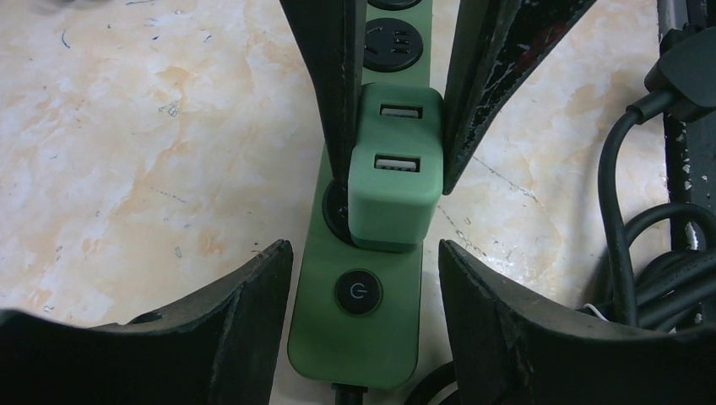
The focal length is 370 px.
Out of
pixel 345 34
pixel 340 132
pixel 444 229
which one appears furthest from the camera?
pixel 444 229

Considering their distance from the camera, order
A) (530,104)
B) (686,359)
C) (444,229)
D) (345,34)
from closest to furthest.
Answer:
(686,359) < (345,34) < (444,229) < (530,104)

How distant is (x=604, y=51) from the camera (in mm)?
220

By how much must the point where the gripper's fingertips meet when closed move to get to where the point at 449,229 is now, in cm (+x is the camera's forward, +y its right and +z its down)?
(2.4, 4.1, -0.6)

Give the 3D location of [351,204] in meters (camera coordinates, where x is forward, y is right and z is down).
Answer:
(0.101, -0.003, 0.001)

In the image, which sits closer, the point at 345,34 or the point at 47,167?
the point at 345,34

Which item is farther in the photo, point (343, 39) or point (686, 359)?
point (343, 39)

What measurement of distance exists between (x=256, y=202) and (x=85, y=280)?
0.084 metres

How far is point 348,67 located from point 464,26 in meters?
0.033

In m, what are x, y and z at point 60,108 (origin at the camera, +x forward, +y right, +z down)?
(0.208, -0.175, -0.054)

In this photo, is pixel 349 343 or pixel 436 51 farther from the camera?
pixel 436 51

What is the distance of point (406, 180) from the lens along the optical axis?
0.094 m

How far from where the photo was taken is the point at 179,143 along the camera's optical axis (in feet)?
0.644

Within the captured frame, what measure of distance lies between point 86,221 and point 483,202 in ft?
0.641

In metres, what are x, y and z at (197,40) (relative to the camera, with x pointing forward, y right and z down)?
(0.229, -0.105, -0.103)

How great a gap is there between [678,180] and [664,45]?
0.098 meters

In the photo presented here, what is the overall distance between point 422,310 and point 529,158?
98mm

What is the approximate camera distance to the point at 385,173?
95mm

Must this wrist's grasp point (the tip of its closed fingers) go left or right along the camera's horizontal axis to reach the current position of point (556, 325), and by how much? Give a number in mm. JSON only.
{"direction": "right", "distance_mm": 36}

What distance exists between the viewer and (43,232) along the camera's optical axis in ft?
0.575

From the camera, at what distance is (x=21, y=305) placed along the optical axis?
161 millimetres

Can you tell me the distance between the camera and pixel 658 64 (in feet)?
0.599

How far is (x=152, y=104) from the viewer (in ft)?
0.682

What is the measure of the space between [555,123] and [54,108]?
0.284m

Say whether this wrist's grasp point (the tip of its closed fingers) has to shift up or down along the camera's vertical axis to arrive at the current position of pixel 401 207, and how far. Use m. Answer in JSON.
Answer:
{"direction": "up", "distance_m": 0.018}

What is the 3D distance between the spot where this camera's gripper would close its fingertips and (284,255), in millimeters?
32

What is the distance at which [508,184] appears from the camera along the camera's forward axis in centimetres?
18.3
